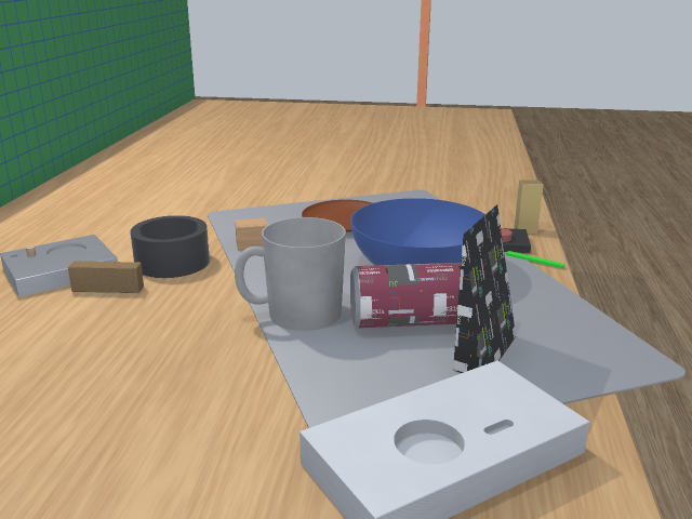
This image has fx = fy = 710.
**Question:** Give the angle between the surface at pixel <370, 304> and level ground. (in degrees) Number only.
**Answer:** 78

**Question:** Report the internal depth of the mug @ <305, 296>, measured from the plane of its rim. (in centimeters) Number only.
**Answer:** 9

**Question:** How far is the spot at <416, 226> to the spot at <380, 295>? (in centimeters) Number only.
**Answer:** 26

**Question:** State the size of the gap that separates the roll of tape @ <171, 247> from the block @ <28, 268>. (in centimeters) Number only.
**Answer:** 2

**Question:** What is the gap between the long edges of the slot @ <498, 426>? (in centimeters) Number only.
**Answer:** 1

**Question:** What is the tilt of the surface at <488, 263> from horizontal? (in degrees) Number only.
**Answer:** 77

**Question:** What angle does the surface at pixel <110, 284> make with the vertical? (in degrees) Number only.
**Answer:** 0

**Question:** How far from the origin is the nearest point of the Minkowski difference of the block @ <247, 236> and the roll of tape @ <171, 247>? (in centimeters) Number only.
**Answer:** 4

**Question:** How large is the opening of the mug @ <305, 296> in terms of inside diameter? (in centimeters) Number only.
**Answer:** 9

